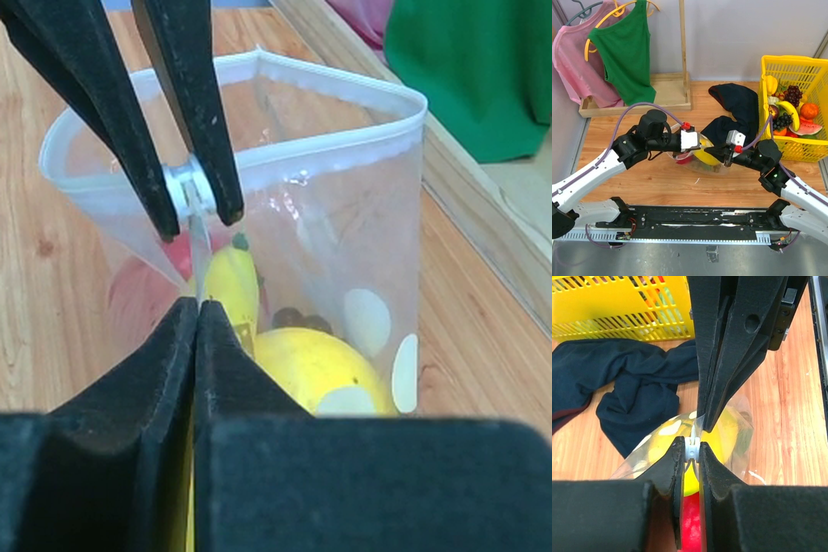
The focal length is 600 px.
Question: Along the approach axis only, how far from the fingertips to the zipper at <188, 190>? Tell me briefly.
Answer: 15 mm forward.

